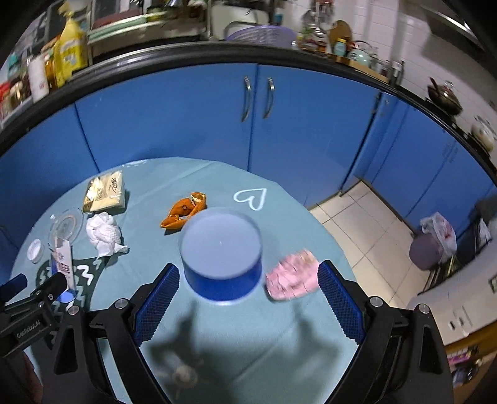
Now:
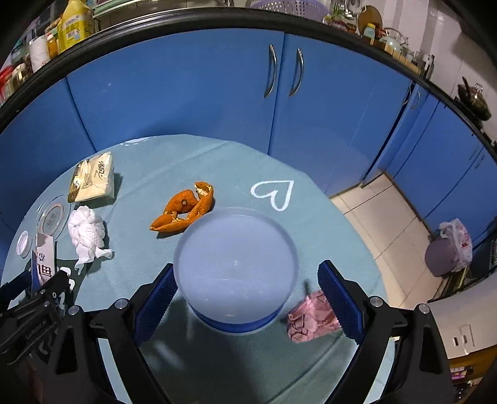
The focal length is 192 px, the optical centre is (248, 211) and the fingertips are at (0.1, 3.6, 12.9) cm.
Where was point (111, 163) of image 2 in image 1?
[122, 179]
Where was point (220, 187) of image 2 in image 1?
[209, 196]
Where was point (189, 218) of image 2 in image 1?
[188, 218]
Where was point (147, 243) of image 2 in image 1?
[157, 239]
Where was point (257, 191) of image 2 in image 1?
[238, 198]
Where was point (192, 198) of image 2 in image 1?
[190, 204]
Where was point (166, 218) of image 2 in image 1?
[171, 219]
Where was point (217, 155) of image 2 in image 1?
[206, 172]
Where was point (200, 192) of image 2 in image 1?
[195, 200]
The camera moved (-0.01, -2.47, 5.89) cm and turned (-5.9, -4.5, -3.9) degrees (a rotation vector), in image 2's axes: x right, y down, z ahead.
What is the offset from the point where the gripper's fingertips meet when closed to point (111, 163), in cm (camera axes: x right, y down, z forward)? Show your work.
In image 1: (122, 179)
Lens distortion: too large to triangulate
Depth by eye: about 16.9 cm
Right of the camera: about -15.2 cm
Down from the camera: about -5.4 cm
Offset = (right, down, depth) - fingertips = (-15.2, -5.4, 16.9) - (0.1, 3.6, 12.9) = (-15.3, -9.0, 4.0) cm
Between the fingers? no
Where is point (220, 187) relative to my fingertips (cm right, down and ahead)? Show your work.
In image 1: (209, 196)
Lens distortion: small
Without the rotation = (209, 196) rotated by (5.9, 4.5, 3.9) degrees = (226, 174)
Disparity in y = 174 - 187 = -13 px
Pixels from centre = 174 - 211 = -37 px
Depth = (focal length * move down - pixels from centre * move ahead) / disparity = (192 * (-2.47) - (-37) * 5.89) / (-13) = (-474.24 - (-217.93)) / (-13) = -256.31 / (-13) = 19.7 cm
Right of the camera = (x - centre x) * depth / focal length = (220 - 248) * 19.7 / 192 = -2.9 cm
Down from the camera = (y - centre y) * depth / focal length = (187 - 211) * 19.7 / 192 = -2.5 cm
Offset = (right, down, depth) - fingertips = (-2.9, -2.5, 19.7) - (0.1, 3.6, 12.9) = (-3.0, -6.1, 6.8) cm
Between the fingers? no
